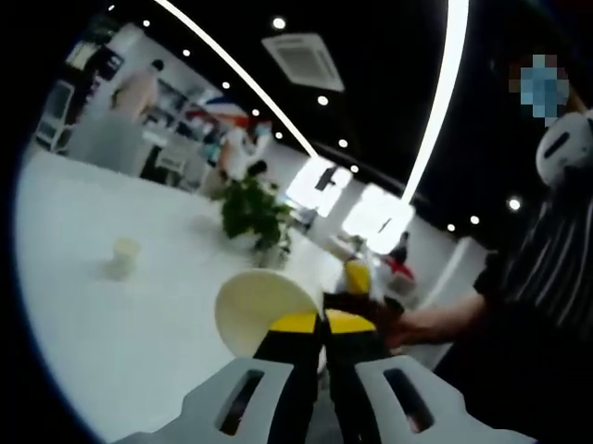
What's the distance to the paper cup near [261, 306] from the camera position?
0.11 m

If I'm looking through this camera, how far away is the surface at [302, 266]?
1.17 m

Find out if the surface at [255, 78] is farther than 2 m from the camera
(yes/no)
Yes

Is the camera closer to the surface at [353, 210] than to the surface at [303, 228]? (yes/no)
No

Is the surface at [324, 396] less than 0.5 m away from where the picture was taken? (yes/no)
Yes

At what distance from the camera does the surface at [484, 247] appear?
3.52 m

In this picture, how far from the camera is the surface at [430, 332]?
0.29 m

